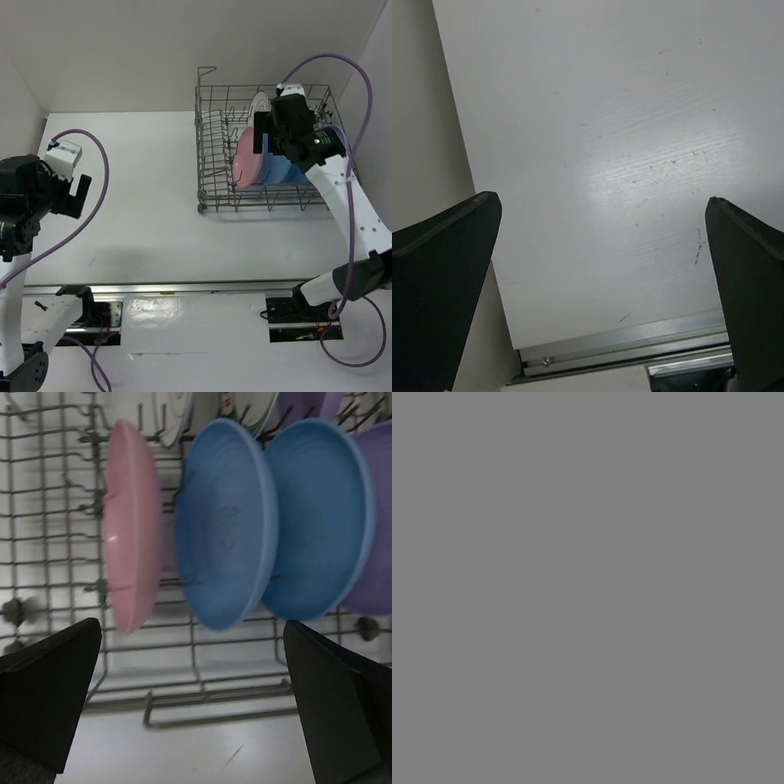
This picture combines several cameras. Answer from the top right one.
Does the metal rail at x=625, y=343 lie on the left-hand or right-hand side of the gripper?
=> Hmm, right.
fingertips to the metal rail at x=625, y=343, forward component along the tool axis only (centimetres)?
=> Approximately 4 cm.
